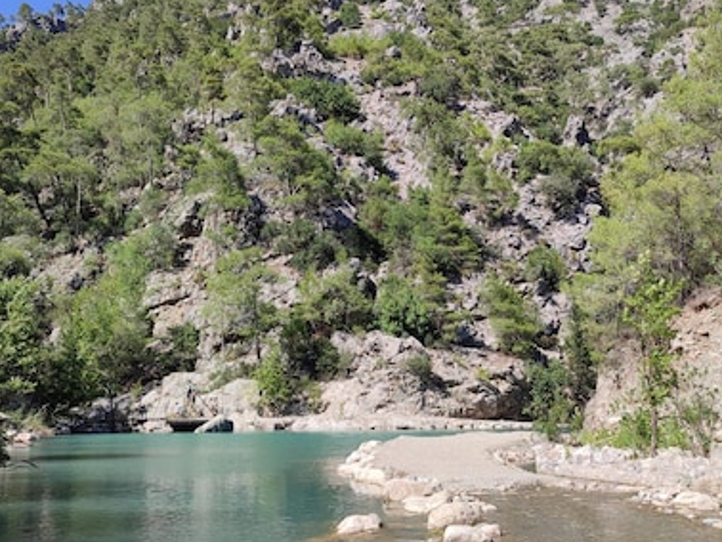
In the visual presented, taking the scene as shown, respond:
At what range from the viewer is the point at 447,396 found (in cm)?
6099

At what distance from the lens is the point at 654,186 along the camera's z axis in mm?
29828

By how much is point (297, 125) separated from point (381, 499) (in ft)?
204

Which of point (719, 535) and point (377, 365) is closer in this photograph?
point (719, 535)

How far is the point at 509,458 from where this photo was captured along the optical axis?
2935 centimetres

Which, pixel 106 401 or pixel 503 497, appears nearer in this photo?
pixel 503 497

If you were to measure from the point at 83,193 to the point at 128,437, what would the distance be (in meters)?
34.7

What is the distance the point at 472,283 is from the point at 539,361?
414 inches

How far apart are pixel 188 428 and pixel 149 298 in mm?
15554

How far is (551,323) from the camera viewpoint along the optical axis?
69587mm

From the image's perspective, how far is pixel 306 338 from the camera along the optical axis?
6403 centimetres

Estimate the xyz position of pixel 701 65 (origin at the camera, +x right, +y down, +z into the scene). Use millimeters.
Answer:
(13994, -8427, 31318)

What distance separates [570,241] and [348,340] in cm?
2735

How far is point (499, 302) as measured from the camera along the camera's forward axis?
66.6 m

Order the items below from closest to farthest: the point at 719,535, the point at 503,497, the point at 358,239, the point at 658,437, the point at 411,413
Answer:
the point at 719,535 < the point at 503,497 < the point at 658,437 < the point at 411,413 < the point at 358,239

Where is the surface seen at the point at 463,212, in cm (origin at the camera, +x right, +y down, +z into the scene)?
(1045, -595, 7810)

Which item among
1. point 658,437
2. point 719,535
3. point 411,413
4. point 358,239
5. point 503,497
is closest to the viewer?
point 719,535

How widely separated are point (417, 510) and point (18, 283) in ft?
141

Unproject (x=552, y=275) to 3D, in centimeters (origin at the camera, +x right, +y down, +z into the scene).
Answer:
(1828, 46, 7275)

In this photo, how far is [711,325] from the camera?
2779 centimetres

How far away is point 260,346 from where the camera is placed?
212 ft

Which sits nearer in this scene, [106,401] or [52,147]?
[106,401]

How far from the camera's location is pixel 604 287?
3250 cm
